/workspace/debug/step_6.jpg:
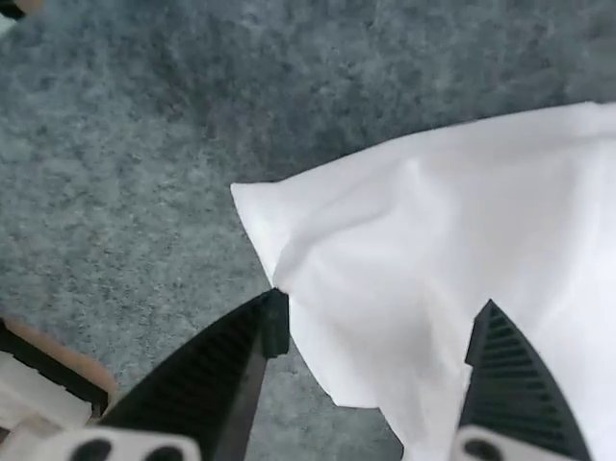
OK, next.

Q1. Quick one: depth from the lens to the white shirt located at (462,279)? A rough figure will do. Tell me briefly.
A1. 14 cm, roughly.

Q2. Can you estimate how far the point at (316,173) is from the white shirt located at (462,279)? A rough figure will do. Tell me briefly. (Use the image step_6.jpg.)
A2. Around 6 cm.

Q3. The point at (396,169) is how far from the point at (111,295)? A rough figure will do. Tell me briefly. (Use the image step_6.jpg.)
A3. It comes to 12 cm.

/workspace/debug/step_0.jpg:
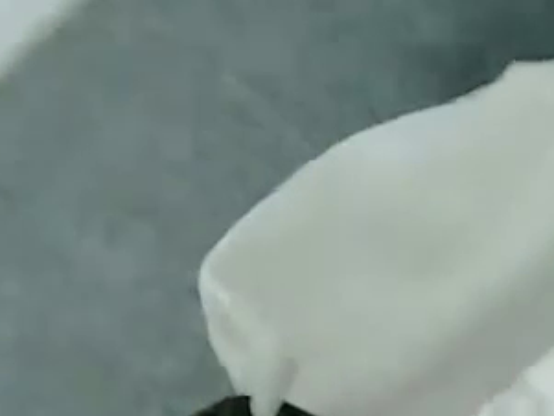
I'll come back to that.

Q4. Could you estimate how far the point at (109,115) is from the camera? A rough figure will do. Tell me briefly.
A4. Roughly 34 cm from the viewpoint.

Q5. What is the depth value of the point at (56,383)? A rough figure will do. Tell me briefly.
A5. It's 32 cm away.

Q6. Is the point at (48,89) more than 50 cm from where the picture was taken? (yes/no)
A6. no

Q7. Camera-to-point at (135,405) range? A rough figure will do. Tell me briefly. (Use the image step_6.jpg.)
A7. 8 cm.

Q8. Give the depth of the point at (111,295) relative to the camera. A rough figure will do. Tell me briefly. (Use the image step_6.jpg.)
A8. 17 cm.

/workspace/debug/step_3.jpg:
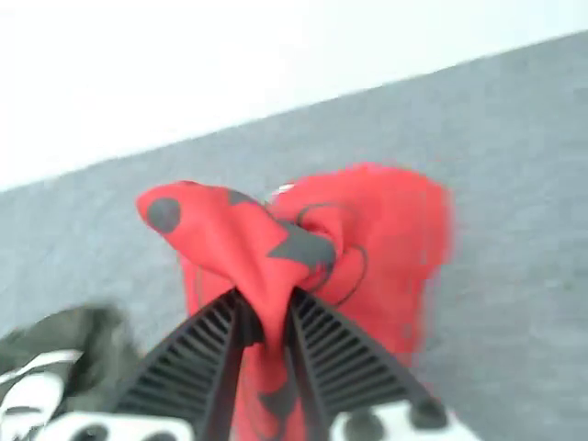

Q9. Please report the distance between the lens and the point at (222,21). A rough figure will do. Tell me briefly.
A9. Approximately 37 cm.

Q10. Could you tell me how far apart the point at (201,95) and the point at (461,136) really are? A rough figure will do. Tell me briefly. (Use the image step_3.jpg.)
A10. roughly 27 cm

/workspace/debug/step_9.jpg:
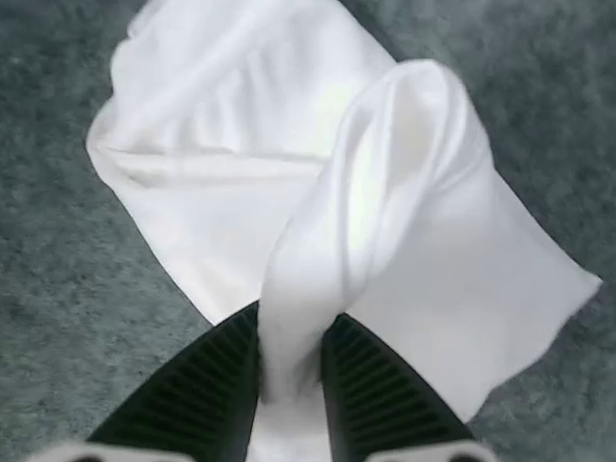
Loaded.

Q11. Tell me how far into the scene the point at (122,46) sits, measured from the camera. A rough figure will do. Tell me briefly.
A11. It's about 16 cm away.

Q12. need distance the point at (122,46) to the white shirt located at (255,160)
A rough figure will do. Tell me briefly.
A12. The distance is about 6 cm.

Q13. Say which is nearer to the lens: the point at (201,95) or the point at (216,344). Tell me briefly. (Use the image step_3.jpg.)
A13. Going with the point at (216,344).

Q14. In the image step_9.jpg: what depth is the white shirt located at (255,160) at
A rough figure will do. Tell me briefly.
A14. Somewhere near 16 cm.

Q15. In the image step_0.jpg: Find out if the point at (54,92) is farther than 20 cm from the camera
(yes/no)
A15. yes

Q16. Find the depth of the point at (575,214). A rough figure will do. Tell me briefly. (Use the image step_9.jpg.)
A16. Somewhere near 19 cm.

